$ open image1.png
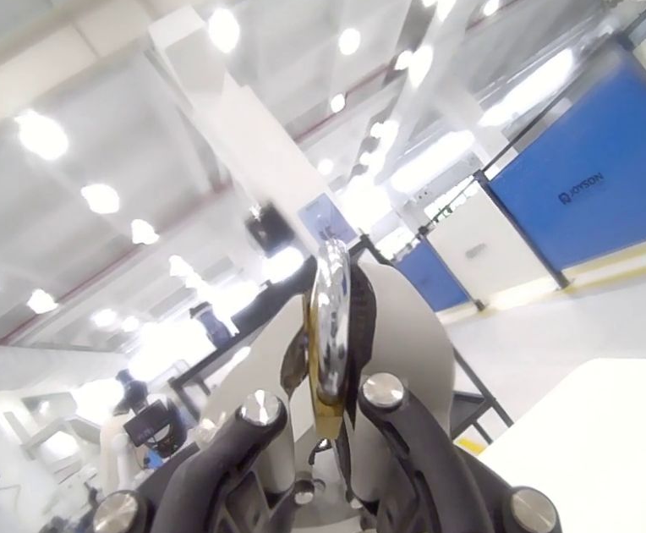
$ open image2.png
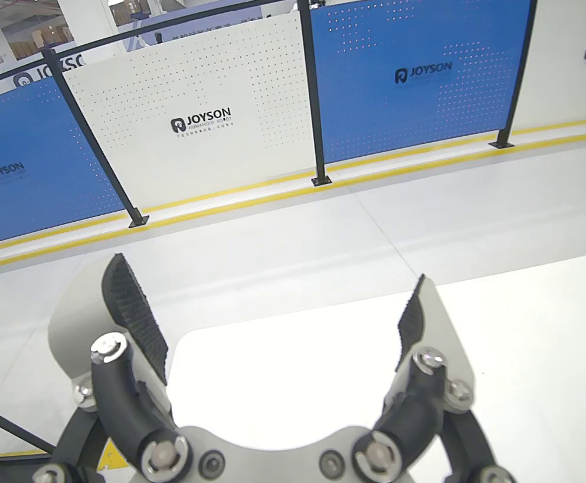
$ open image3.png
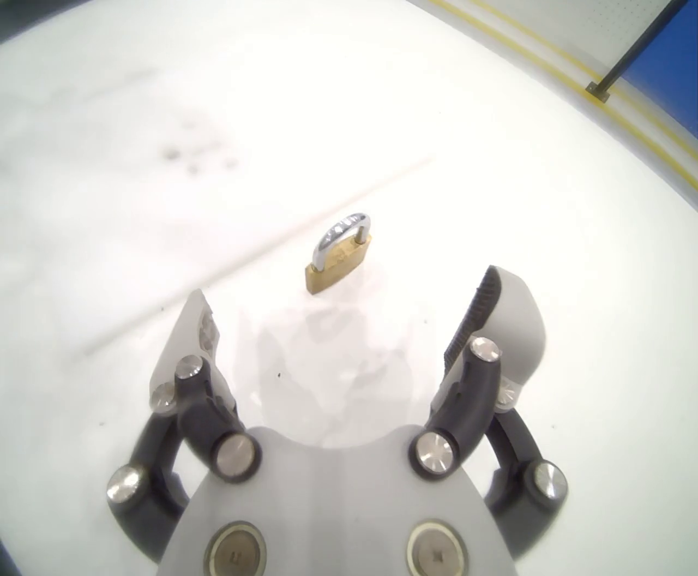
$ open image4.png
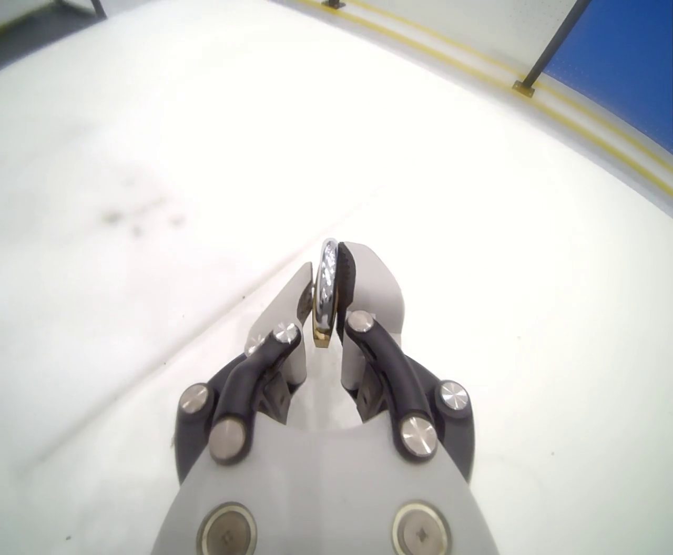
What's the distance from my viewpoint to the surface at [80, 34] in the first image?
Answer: 364 cm.
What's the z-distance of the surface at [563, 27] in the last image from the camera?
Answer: 116 cm.
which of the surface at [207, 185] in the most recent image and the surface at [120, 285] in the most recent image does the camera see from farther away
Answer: The surface at [207, 185] in the most recent image.
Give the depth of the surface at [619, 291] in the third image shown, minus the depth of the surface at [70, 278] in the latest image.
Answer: 4 cm.
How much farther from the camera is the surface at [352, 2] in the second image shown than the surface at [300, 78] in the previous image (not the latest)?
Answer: 138 cm.
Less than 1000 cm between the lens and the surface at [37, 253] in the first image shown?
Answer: Yes.
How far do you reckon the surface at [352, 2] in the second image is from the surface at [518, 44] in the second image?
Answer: 117 cm.
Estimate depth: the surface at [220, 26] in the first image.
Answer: 428 cm.
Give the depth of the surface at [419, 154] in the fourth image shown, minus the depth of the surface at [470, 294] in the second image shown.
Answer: -19 cm.
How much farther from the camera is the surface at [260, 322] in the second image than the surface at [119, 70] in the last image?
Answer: 19 cm.
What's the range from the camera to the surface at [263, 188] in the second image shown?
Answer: 216 cm.
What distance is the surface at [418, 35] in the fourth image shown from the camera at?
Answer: 157 cm.
